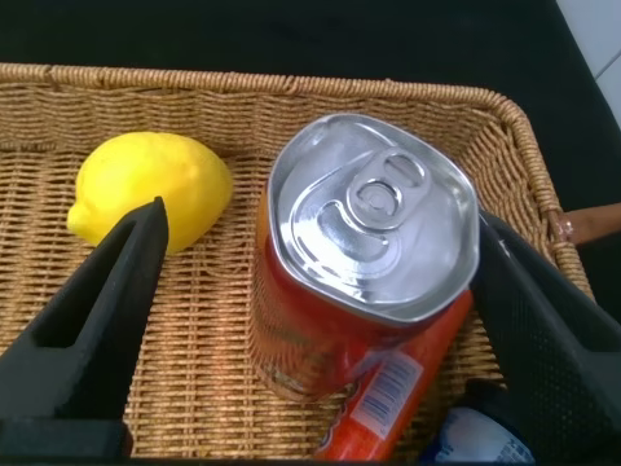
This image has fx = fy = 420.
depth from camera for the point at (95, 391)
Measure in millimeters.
78 millimeters
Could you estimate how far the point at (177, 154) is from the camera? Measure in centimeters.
20.3 centimeters
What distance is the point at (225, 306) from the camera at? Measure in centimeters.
23.9 centimeters
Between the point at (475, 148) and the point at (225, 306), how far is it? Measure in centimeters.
18.5 centimeters
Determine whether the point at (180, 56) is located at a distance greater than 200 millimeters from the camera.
yes
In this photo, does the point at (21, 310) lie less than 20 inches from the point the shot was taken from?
yes
